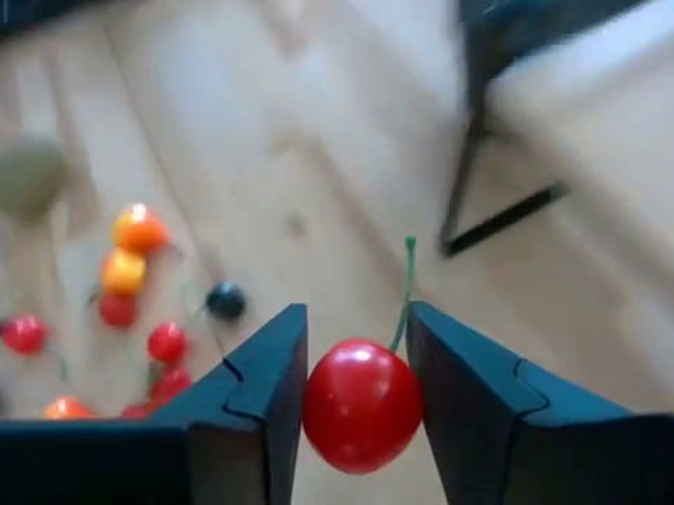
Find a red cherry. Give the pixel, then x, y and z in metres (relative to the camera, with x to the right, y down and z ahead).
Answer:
(360, 404), at (0.004, 0.029, 0.087)

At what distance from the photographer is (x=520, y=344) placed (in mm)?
274

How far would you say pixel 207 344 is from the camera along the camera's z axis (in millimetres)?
295

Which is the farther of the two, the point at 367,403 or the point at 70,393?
the point at 70,393

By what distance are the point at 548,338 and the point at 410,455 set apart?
10.6 cm

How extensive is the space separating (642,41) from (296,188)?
22.2 centimetres

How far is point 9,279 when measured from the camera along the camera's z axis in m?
0.34

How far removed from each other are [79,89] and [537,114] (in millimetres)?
415

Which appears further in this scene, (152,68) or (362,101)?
(152,68)

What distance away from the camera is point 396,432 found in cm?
8.8

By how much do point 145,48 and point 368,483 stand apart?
421mm

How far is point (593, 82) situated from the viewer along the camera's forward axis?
0.555ft

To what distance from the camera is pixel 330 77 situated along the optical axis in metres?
0.39

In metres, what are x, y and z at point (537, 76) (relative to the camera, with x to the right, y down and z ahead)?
(0.075, -0.066, 0.174)

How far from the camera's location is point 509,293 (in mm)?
288

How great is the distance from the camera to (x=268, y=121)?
37.2 centimetres

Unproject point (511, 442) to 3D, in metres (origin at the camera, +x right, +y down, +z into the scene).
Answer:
(0.023, 0.025, 0.061)

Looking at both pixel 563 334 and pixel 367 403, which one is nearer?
pixel 367 403
